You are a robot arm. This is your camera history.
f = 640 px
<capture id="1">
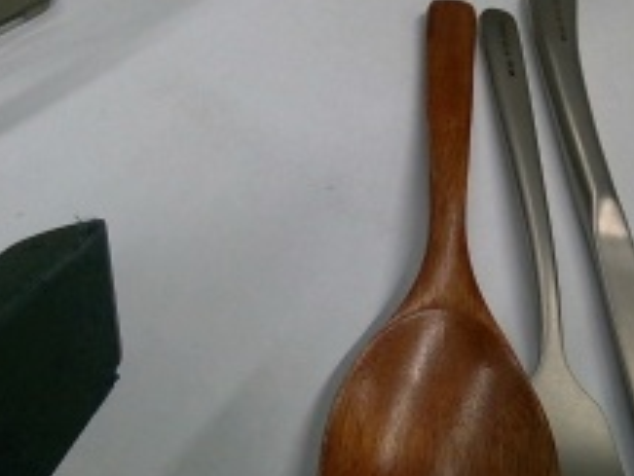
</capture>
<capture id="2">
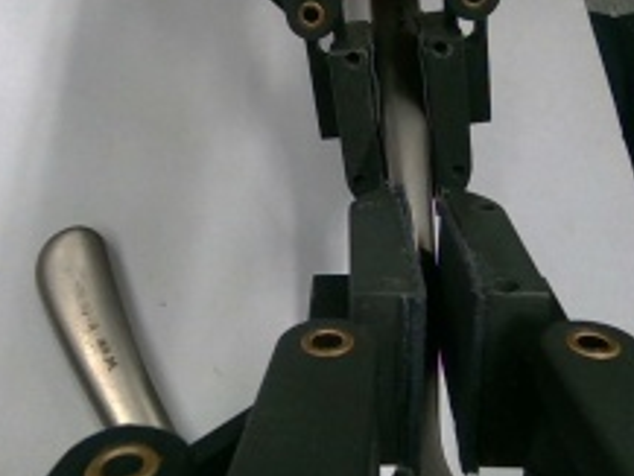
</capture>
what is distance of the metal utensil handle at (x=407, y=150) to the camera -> 113 mm
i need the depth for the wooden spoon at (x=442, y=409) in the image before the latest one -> 113 mm
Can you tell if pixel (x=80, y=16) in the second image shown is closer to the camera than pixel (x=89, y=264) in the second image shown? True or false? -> false
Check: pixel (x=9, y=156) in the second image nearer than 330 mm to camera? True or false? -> true
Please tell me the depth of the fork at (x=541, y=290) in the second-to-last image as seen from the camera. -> 146 mm
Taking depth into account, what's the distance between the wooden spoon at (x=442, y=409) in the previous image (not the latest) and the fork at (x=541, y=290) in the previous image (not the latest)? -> 48 mm
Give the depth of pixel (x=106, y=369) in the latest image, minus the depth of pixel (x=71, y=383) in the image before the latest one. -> 76 mm
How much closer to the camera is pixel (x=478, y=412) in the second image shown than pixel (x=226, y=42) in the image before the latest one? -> 111 mm
